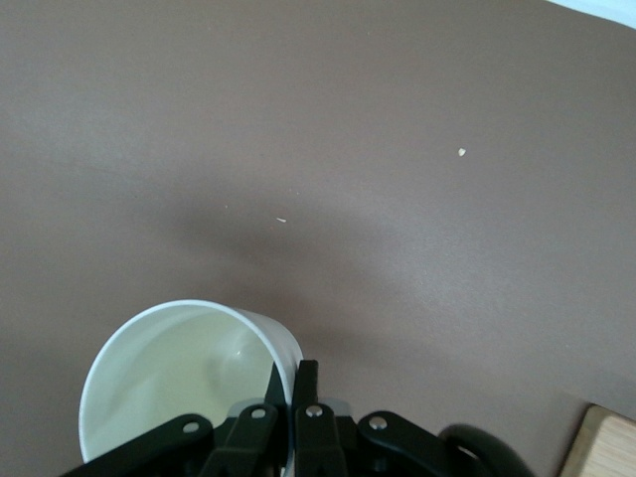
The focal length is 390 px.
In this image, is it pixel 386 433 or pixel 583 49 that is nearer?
pixel 386 433

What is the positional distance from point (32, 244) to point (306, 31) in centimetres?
24.4

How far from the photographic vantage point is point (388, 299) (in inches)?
9.90

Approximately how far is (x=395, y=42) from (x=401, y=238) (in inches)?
5.20

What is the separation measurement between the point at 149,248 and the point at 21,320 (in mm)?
107

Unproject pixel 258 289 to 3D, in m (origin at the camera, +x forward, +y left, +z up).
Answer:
(0.258, 0.041, -0.033)

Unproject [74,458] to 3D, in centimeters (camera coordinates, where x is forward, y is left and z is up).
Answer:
(26.3, 17.0, -15.1)

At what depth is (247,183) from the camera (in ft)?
0.854

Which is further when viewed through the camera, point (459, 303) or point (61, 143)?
point (61, 143)

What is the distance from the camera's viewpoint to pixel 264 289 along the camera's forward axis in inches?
10.14

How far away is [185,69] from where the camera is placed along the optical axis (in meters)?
0.266

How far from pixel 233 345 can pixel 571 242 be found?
0.219 meters

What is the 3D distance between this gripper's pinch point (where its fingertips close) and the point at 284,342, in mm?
16

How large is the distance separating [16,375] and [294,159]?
9.72 inches

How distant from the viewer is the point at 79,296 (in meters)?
0.266

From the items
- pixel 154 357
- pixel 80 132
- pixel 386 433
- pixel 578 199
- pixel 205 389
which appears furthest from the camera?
pixel 80 132

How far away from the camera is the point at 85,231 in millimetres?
268

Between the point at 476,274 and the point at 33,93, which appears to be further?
the point at 33,93

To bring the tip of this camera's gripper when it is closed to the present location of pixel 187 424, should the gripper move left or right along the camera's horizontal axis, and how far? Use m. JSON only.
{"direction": "left", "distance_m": 0.027}

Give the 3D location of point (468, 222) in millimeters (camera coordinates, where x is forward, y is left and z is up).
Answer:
(249, -96, 12)

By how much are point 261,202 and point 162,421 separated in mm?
142

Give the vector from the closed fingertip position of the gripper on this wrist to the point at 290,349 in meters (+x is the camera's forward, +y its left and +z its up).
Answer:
(0.007, 0.002, 0.011)

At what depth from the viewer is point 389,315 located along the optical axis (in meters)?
0.251

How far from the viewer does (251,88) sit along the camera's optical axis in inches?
10.32

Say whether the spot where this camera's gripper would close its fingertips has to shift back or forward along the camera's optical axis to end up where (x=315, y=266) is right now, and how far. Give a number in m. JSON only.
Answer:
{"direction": "forward", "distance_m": 0.092}

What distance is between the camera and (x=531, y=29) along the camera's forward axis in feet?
0.820

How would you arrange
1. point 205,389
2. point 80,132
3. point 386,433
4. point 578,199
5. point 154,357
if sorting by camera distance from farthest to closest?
point 80,132 → point 578,199 → point 205,389 → point 154,357 → point 386,433
